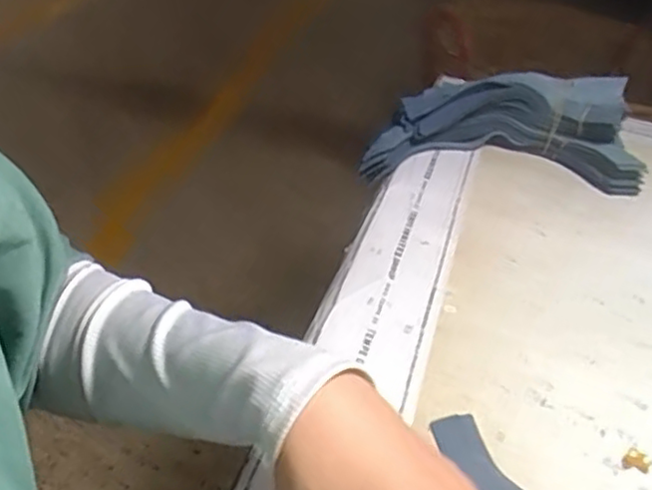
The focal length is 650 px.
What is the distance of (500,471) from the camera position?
342mm

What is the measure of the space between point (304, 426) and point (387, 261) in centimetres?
23.4

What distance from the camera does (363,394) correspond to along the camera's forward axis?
10.22 inches

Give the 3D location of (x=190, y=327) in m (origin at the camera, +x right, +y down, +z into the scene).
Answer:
(-0.063, 0.038, 0.306)

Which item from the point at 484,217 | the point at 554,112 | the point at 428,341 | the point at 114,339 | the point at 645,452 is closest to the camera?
the point at 114,339

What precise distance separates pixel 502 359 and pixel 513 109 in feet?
0.881

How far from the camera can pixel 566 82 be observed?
604 mm

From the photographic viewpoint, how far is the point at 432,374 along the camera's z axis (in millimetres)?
392

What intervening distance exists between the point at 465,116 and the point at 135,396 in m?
0.395

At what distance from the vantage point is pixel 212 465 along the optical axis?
1267 mm

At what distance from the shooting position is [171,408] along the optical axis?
0.303 metres

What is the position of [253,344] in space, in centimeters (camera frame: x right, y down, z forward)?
(-3.0, 4.2, 27.6)

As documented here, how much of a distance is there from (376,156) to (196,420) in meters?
0.334

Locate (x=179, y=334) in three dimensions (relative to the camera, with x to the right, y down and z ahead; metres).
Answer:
(-0.067, 0.041, 0.301)

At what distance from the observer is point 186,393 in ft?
0.950

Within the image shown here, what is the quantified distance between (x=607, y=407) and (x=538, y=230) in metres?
0.169

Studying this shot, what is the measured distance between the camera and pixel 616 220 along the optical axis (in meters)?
0.549

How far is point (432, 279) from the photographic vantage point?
1.488 ft

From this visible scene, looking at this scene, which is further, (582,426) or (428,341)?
(428,341)

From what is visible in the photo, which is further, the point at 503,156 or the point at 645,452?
the point at 503,156

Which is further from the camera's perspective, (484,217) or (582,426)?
(484,217)

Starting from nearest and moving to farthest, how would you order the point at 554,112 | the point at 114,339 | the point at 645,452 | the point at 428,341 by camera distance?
the point at 114,339 → the point at 645,452 → the point at 428,341 → the point at 554,112

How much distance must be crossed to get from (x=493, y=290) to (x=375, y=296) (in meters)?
0.086
